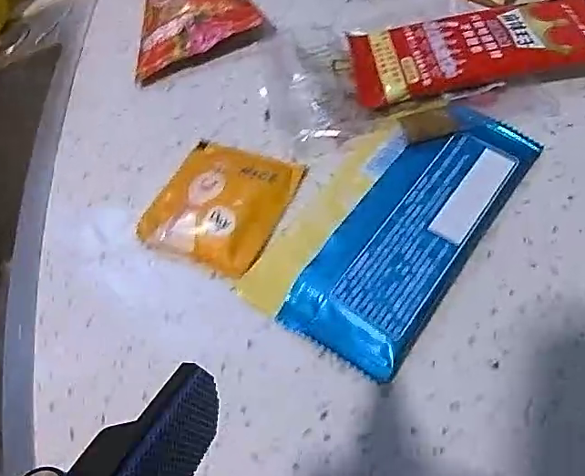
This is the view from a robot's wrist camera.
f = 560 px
(1) From the camera, how far is the spot at (65,321)?
Solution: 9.4 in
(2) depth of the spot at (449,367)
Solution: 7.5 in
(3) the spot at (382,460) further than 20 in from cam
Solution: nope
(4) The spot at (277,238): less than 6 in from camera?
Solution: nope
(5) Of the spot at (251,346) and the spot at (314,15), which sits deeper in the scene?
Solution: the spot at (314,15)
(6) What's the depth of the spot at (557,280) in this frame?
Solution: 7.8 in
(7) Let me check the distance from the spot at (314,15) to the spot at (382,460).
Solution: 9.7 in
